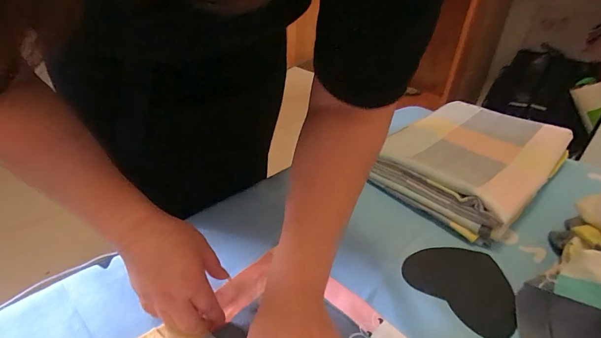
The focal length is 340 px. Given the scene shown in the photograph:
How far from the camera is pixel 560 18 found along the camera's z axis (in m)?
1.309

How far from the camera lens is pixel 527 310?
392mm

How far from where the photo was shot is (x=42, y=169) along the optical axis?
0.294 meters

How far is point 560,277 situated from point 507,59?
1.545 metres

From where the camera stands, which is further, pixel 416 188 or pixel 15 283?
pixel 15 283

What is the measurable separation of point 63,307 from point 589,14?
177.4 centimetres

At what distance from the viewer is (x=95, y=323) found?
364 millimetres

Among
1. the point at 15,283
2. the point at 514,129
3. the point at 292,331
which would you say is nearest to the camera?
the point at 292,331

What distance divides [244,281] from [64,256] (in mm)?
1074

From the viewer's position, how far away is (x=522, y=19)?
4.941 feet

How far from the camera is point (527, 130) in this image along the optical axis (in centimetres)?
69.1

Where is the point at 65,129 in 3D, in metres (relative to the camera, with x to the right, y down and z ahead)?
(-0.220, -0.037, 0.316)

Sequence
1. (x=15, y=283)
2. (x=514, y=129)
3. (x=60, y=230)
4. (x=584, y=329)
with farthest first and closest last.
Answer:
1. (x=60, y=230)
2. (x=15, y=283)
3. (x=514, y=129)
4. (x=584, y=329)

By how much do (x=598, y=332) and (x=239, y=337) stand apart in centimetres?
38.0

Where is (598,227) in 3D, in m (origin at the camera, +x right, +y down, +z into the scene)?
(0.379, 0.075, 0.427)

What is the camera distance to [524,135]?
2.245 ft

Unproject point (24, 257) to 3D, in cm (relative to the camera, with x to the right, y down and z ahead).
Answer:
(-91.9, 29.4, 112.0)

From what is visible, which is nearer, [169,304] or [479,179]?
[169,304]

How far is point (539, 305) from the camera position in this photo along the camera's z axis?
15.36 inches

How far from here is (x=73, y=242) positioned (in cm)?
121.5

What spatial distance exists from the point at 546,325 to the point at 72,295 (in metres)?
0.542

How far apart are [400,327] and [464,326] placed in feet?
0.237

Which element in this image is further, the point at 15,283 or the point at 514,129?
the point at 15,283
